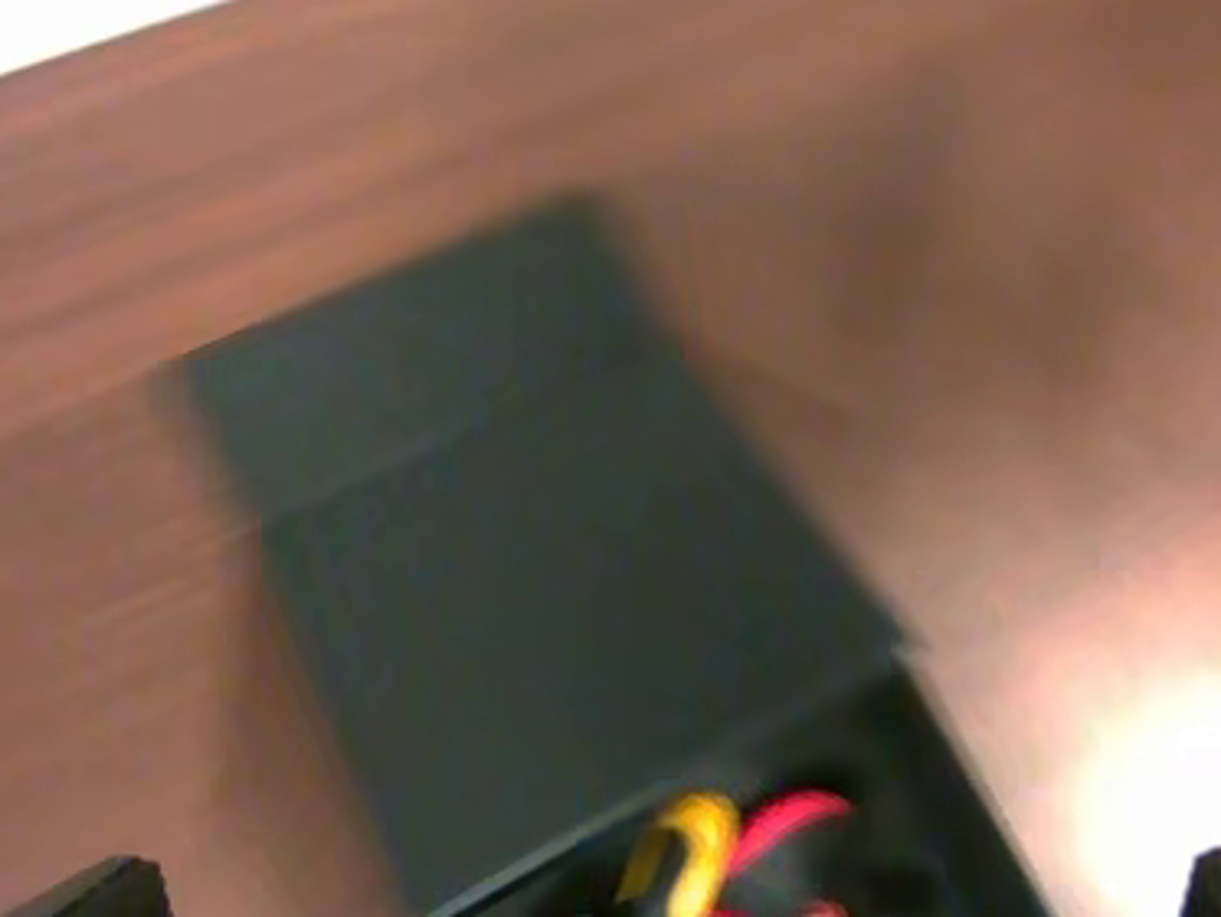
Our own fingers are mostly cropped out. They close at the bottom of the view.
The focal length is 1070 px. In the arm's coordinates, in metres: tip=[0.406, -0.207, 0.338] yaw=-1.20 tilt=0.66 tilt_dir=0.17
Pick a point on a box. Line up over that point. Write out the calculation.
Box: pixel (590, 630)
Where the gripper would land: (555, 784)
Gap right in the image ≈ 0.012 m
Gap up in the image ≈ 0.054 m
Image right, in the arm's axes = (cos(yaw), sin(yaw)) = (cos(-1.20), sin(-1.20)) = (0.362, -0.932)
Image up, in the arm's axes = (-sin(yaw), cos(yaw)) = (0.932, 0.362)
Move = gap right · image right + gap up · image up = 0.012 · (0.362, -0.932) + 0.054 · (0.932, 0.362) = (0.055, 0.008) m
Target = tip + move = (0.406, -0.207) + (0.055, 0.008) = (0.461, -0.199) m
Length of the move = √(0.055² + 0.008²) = 0.056 m
Lined up before moving (within 0.02 m)? 0.056 ≥ 0.02, so no
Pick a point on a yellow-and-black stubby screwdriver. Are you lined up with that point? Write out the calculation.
Yellow-and-black stubby screwdriver: pixel (675, 862)
Where the gripper would land: (555, 784)
Gap right in the image ≈ 0.048 m
Gap up in the image ≈ -0.031 m
Image right, in the arm's axes = (cos(yaw), sin(yaw)) = (cos(-1.20), sin(-1.20)) = (0.362, -0.932)
Image up, in the arm's axes = (-sin(yaw), cos(yaw)) = (0.932, 0.362)
Move = gap right · image right + gap up · image up = 0.048 · (0.362, -0.932) + (-0.031) · (0.932, 0.362) = (-0.012, -0.056) m
Target = tip + move = (0.406, -0.207) + (-0.012, -0.056) = (0.394, -0.263) m
Length of the move = √((-0.012)² + (-0.056)²) = 0.057 m
Lined up (within 0.02 m)? 0.057 ≥ 0.02, so no
